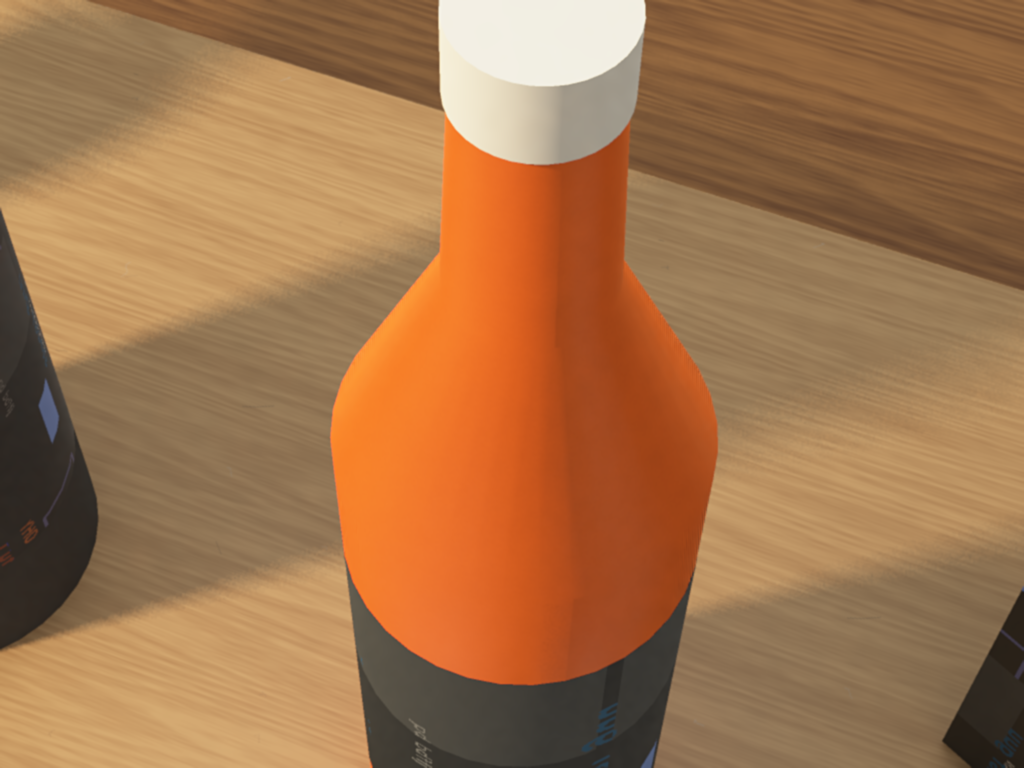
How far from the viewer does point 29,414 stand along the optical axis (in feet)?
1.597

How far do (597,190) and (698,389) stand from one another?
8.2cm

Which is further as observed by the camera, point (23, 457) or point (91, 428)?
point (91, 428)

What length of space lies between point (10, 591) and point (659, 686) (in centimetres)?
20.3

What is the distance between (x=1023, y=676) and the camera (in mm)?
477

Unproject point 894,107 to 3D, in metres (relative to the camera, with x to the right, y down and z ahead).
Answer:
(0.366, -0.264, 1.793)

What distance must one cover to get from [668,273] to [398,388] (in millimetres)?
296

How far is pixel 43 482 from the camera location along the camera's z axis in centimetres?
50.8

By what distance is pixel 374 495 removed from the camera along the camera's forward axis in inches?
13.79

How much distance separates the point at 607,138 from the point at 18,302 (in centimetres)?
23.4

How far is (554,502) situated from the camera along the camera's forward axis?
335 millimetres

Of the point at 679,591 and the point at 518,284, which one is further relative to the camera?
the point at 679,591

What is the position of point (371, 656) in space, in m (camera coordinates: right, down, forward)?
(-0.030, 0.059, 0.406)

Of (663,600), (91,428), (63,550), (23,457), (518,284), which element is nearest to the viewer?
(518,284)

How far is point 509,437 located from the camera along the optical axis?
0.327 meters

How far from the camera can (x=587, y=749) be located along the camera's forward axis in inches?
16.26

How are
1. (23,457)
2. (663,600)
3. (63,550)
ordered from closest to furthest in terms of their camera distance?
(663,600)
(23,457)
(63,550)

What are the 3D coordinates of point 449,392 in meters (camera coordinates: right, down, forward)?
(-0.011, 0.001, 0.327)

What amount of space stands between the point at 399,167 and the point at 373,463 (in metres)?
0.310

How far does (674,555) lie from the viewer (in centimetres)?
35.9

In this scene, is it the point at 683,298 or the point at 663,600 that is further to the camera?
the point at 683,298

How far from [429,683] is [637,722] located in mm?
57

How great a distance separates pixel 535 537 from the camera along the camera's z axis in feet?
1.111
